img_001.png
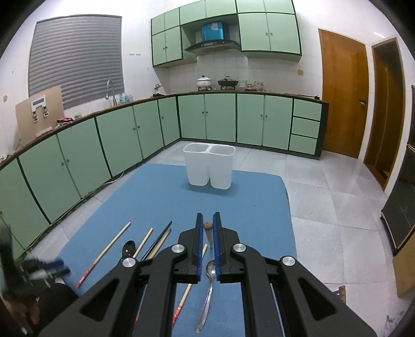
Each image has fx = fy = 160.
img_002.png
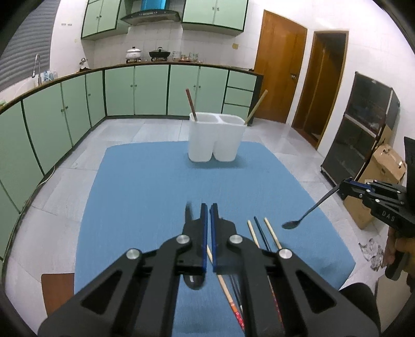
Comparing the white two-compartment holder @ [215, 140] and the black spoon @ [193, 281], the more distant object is the white two-compartment holder.
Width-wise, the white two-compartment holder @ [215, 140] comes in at 0.145m.
